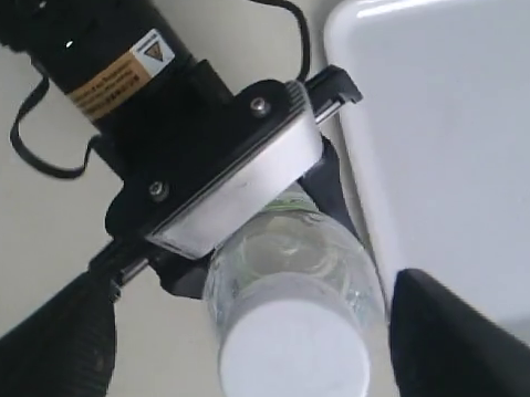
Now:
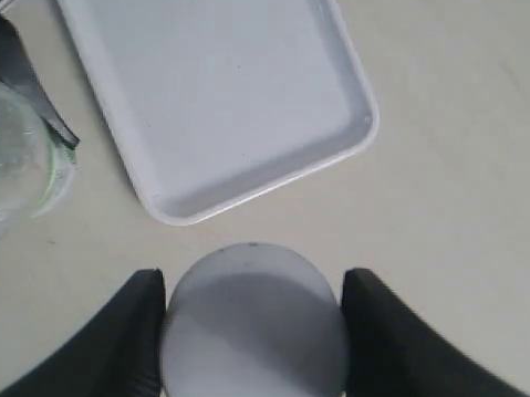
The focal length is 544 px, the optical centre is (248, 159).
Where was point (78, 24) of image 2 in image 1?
[359, 133]
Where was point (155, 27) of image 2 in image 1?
[439, 144]
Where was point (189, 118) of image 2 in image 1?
[462, 248]
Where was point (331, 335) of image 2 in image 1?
on the gripper
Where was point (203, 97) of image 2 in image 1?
[481, 227]
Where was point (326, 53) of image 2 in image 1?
out of view
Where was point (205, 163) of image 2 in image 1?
[473, 302]
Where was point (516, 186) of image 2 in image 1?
out of view
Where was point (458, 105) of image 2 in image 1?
out of view
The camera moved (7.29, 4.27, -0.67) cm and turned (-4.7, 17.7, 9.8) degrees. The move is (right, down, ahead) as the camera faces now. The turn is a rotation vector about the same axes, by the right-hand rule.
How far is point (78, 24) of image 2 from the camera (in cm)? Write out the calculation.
Match in image 1: (359, 133)
Lens distortion: small
Without the rotation = (359, 133) rotated by (4.7, -17.7, -9.8) degrees = (180, 84)
Parallax in x = 180 - 78 = 102 px
Pixels from centre = 180 - 248 = -68 px
Depth = (focal length × move right - pixels from centre × move ahead) / parallax = (544 × 7.29 - (-68) × (-0.67)) / 102 = (3965.76 - 45.56) / 102 = 3920.2 / 102 = 38.4 cm
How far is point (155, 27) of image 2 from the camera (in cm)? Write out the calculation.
Match in image 1: (439, 144)
Lens distortion: small
Without the rotation = (439, 144) rotated by (4.7, -17.7, -9.8) degrees = (256, 84)
Parallax in x = 256 - 155 = 101 px
Pixels from centre = 256 - 248 = 8 px
Depth = (focal length × move right - pixels from centre × move ahead) / parallax = (544 × 7.29 - 8 × (-0.67)) / 101 = (3965.76 - (-5.36)) / 101 = 3971.12 / 101 = 39.3 cm
